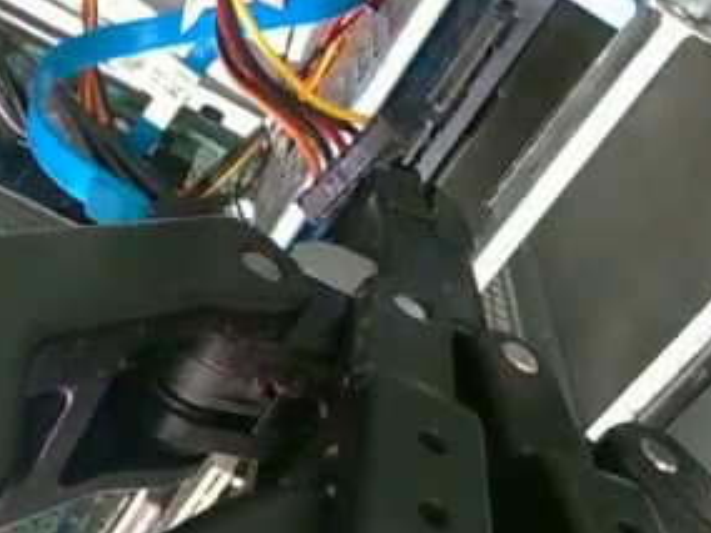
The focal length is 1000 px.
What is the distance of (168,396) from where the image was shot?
10.7 centimetres

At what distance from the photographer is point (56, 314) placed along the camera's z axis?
8.8 cm

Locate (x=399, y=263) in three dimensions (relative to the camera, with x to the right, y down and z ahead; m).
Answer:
(0.006, 0.000, 0.131)

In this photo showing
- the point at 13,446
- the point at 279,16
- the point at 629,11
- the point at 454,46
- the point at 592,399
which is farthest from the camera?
the point at 592,399

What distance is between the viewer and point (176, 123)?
1.128 feet

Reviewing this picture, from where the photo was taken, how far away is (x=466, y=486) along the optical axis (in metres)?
0.09

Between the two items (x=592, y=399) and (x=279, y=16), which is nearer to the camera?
(x=279, y=16)

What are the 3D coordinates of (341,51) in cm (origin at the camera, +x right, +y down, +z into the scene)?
(-0.4, -5.5, 25.4)

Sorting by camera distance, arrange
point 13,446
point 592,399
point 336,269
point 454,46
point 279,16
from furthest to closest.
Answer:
point 592,399, point 279,16, point 454,46, point 336,269, point 13,446

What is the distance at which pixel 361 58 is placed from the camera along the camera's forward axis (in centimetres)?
22.2

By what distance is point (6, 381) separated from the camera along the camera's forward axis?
3.03 inches

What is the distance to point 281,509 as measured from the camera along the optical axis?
0.08m

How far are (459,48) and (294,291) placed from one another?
94mm

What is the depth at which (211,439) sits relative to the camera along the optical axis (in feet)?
0.36

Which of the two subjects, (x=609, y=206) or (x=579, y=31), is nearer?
(x=579, y=31)

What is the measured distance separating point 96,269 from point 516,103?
4.58 inches

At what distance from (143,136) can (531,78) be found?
0.469ft

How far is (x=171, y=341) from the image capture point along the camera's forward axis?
0.338 feet

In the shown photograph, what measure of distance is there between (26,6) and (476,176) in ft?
0.66

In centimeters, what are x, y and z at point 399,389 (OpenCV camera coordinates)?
(0.4, 1.2, 9.6)

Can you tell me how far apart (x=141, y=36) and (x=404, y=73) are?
66 millimetres

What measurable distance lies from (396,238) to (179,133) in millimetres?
220

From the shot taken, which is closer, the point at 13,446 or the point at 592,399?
the point at 13,446
